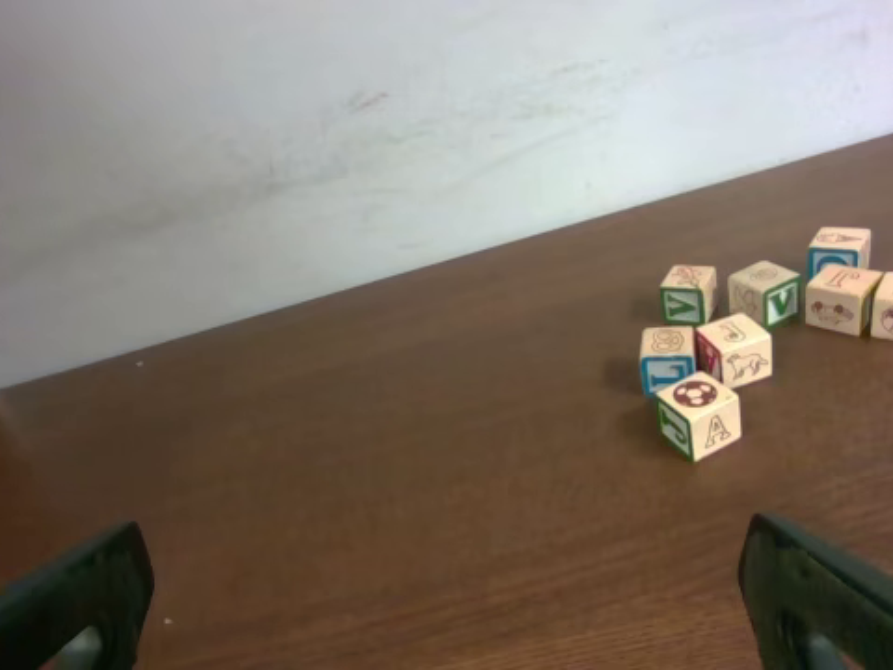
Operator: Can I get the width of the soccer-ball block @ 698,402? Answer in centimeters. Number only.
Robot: 4.3
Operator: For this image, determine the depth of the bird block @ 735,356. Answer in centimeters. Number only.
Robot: 34.0
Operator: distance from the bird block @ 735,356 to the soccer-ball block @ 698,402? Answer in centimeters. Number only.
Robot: 5.2
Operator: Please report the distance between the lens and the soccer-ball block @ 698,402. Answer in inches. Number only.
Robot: 12.1
